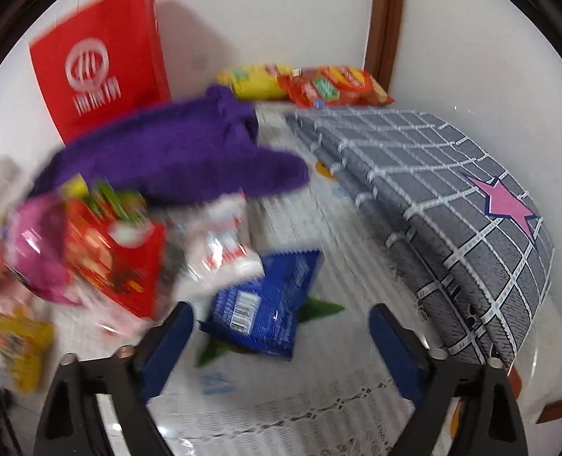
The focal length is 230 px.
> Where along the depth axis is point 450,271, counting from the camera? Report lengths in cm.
11.1 cm
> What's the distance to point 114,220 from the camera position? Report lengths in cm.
10.6 cm
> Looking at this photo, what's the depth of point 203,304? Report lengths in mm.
126 mm
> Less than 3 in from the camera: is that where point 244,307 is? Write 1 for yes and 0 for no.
0
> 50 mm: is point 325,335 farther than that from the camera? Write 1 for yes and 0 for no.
1
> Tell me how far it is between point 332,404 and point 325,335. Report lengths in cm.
3.9 cm
